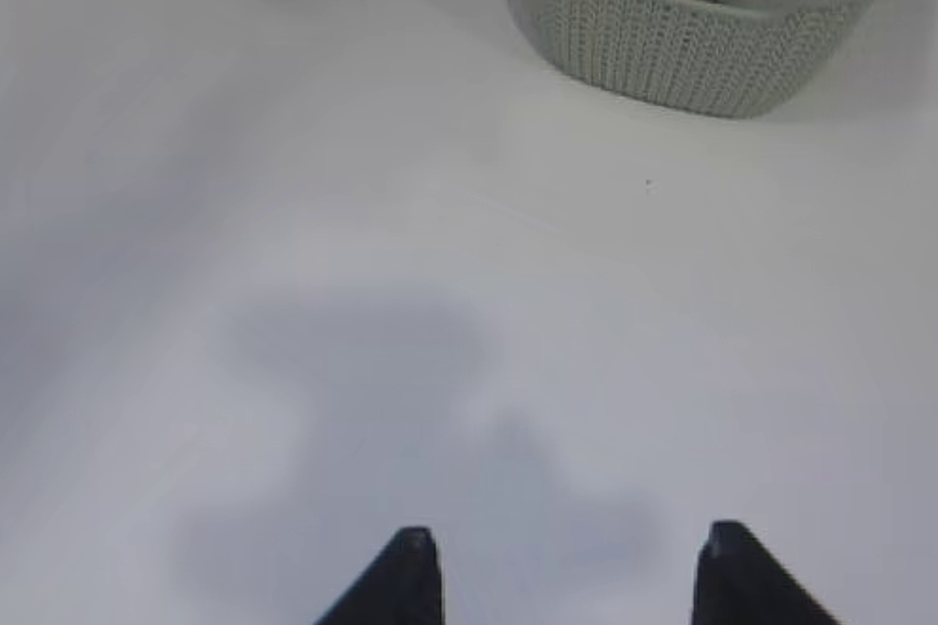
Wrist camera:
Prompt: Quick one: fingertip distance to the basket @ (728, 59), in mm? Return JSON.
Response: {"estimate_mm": 297}

